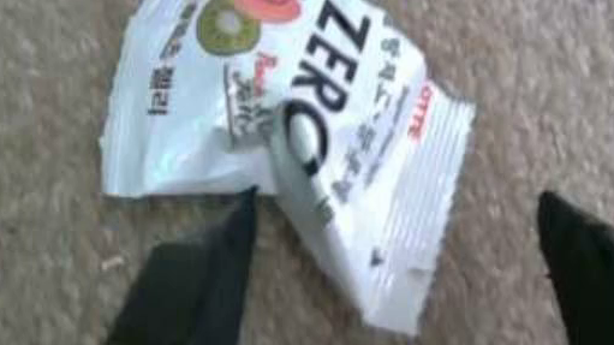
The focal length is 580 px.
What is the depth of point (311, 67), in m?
0.136
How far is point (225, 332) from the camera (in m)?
0.101
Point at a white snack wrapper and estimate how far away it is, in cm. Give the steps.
Position in the image: (263, 79)
Edges: (127, 30), (452, 191)
Apparent size = √((452 - 127)² + (191 - 30)²) = 363 px
True size ≈ 8.4 cm
Distance = focal length · true size / apparent size = 580 · 8.4 / 363 = 13.4 cm
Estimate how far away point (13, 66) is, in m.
0.132
